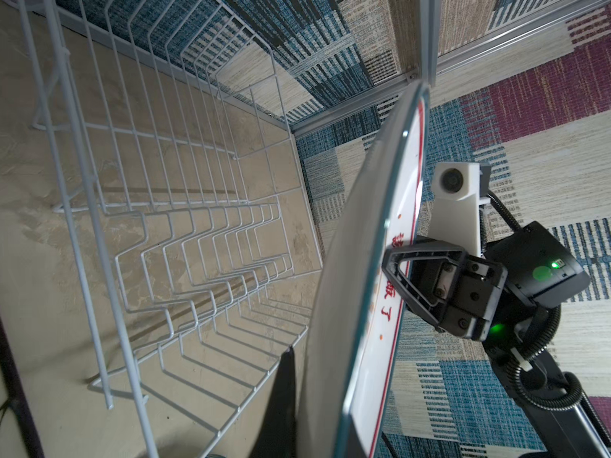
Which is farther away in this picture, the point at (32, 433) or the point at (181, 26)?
point at (181, 26)

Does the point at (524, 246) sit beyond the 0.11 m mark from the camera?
yes

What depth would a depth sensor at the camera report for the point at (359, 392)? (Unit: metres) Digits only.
0.152

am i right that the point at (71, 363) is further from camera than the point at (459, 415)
no

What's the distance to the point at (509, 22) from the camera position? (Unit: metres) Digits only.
0.527

